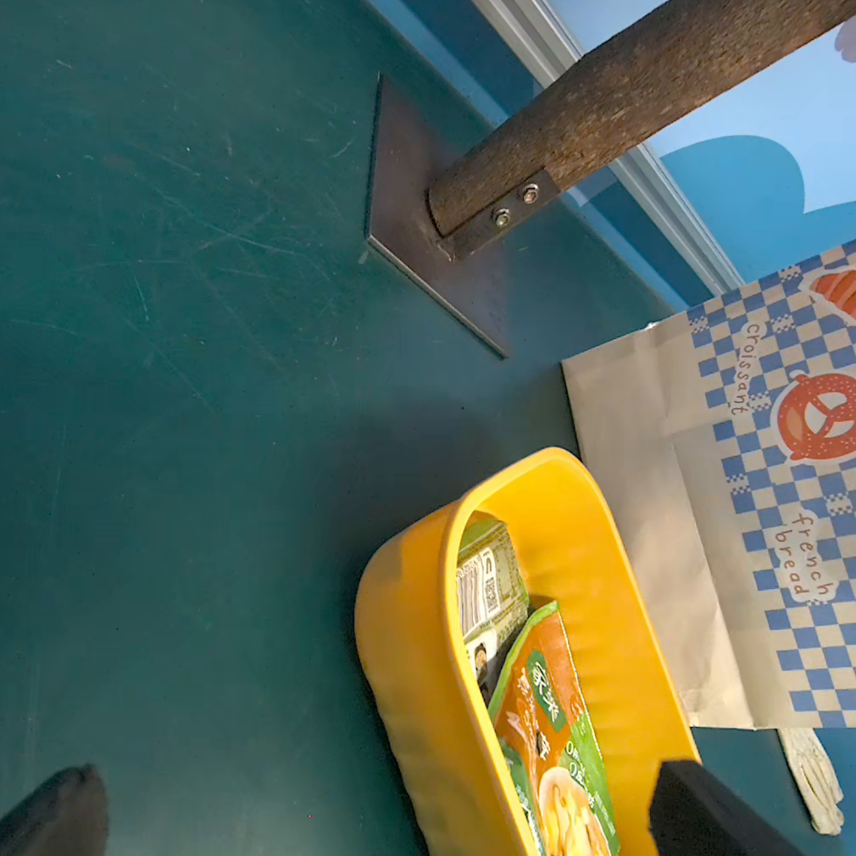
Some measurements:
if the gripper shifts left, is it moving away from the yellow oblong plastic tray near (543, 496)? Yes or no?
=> yes
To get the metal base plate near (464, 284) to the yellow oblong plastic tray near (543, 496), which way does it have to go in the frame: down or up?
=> down
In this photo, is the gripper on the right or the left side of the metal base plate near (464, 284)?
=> left
